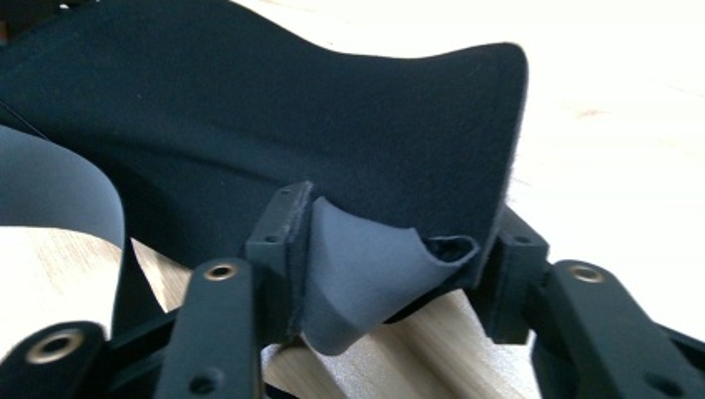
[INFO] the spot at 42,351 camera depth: 5.2 cm
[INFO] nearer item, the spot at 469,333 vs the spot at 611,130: The spot at 469,333
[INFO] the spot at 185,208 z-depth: 14.8 cm
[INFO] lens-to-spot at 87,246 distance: 16.2 cm
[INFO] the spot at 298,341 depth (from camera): 11.2 cm
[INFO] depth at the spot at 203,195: 14.8 cm
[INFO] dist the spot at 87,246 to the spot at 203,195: 6.5 cm
